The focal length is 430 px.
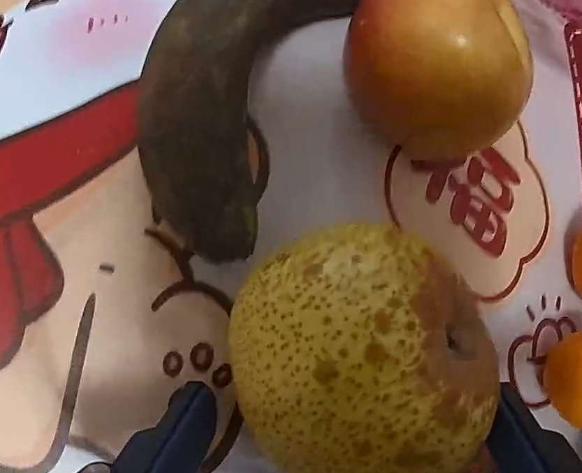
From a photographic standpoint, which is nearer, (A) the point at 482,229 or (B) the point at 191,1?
(B) the point at 191,1

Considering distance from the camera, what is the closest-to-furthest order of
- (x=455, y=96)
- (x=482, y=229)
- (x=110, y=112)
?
(x=455, y=96), (x=110, y=112), (x=482, y=229)

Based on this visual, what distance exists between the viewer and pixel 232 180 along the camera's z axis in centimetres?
11.2

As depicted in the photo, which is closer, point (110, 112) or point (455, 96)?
point (455, 96)

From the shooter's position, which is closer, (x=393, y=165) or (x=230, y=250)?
(x=230, y=250)

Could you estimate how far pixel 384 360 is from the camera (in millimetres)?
76

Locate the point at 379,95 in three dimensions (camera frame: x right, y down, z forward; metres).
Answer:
(0.024, -0.040, 0.115)

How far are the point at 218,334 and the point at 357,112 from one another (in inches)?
3.49

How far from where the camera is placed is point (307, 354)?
0.080 m

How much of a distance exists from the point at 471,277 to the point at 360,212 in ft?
0.160

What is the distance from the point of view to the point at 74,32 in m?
0.128

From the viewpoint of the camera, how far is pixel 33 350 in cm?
11.1

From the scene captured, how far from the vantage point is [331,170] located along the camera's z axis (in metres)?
0.141

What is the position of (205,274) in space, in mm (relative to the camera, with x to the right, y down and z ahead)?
(-26, 11, 127)

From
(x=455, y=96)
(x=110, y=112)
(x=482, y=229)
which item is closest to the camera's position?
(x=455, y=96)

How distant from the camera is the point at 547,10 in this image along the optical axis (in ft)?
0.623

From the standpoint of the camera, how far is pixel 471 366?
83 mm

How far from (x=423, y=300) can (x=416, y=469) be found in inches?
1.41

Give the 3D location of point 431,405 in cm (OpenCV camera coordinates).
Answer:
(2.7, 3.2, 7.5)

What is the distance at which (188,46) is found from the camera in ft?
0.355

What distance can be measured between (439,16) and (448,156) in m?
0.049

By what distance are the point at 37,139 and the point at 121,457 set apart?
0.331ft
